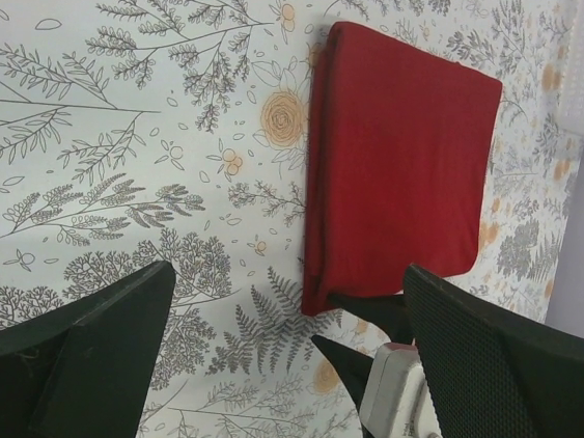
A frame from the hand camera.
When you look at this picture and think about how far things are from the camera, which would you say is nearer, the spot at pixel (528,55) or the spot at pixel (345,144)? the spot at pixel (345,144)
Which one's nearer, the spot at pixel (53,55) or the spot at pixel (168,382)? the spot at pixel (53,55)
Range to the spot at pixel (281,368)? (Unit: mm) around 338 mm
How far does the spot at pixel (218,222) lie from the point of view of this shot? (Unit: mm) around 272 mm
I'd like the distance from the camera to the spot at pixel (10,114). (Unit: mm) around 188 mm
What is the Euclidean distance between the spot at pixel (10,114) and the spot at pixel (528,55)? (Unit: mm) around 587 mm
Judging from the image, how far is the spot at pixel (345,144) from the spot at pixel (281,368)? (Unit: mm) around 190 mm
